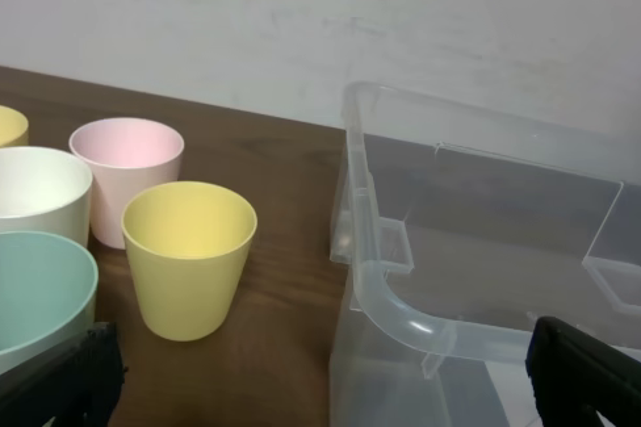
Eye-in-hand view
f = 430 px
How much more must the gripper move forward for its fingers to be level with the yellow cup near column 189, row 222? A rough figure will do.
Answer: 18 cm
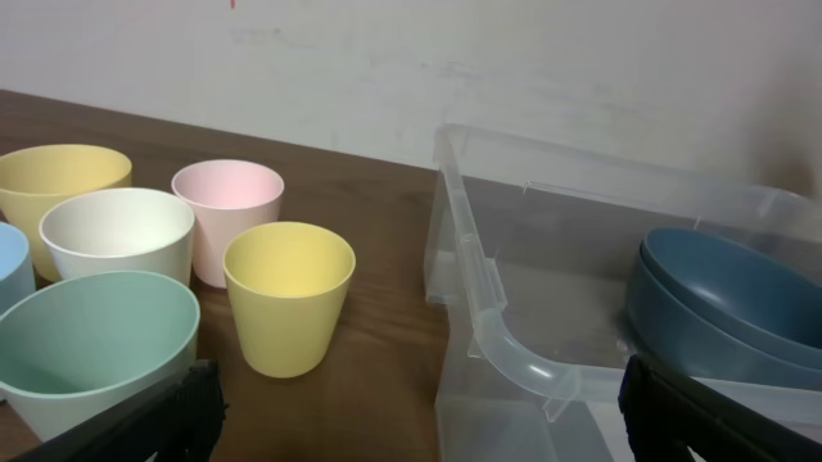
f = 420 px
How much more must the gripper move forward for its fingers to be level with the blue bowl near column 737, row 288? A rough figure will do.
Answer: 26 cm
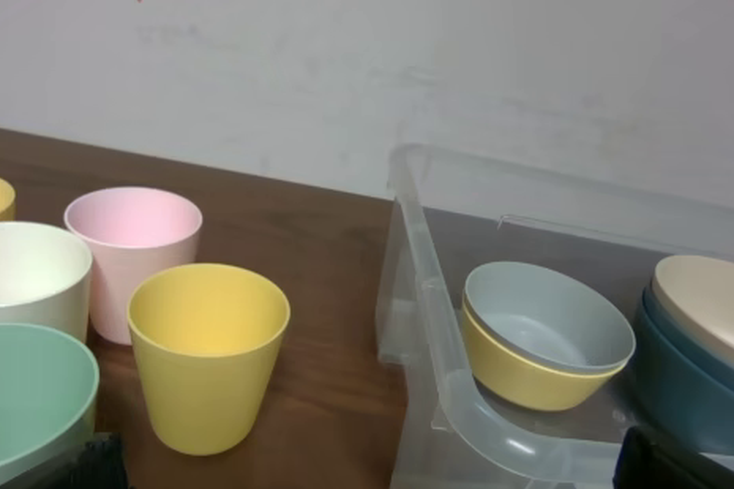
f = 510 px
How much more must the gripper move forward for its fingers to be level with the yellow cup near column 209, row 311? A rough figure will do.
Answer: 18 cm
